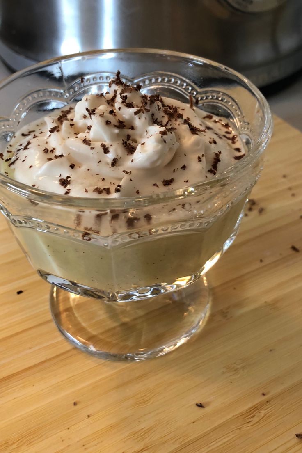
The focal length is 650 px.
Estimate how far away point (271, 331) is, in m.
0.243
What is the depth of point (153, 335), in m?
0.247
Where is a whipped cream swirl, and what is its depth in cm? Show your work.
Pixel: (121, 145)
Edges: (0, 154), (239, 138)
Size in the image = √((239 − 0)² + (154 − 138)²) = 240 px
Real size ≈ 8.1 cm
Depth = focal length × real size / size in the image = 650 × 8.1 / 240 = 21.9 cm
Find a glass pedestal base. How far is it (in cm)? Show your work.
Pixel: (131, 322)
Edges: (57, 326), (206, 316)
Size in the image = √((206 − 57)² + (326 − 316)²) = 149 px
Real size ≈ 5.8 cm
Depth = focal length × real size / size in the image = 650 × 5.8 / 149 = 25.3 cm
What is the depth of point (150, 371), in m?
0.232
